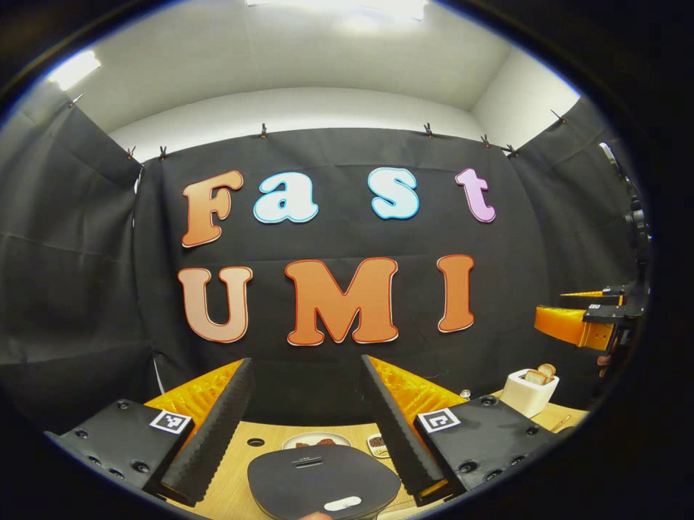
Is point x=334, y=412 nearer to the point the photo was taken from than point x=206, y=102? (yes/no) yes
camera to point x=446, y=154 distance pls 86.2 cm
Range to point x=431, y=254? 74.7 cm
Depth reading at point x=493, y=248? 76.8 cm
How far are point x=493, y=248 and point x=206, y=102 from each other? 216.7 cm
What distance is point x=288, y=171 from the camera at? 80.4 cm
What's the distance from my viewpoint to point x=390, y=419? 8.1 cm
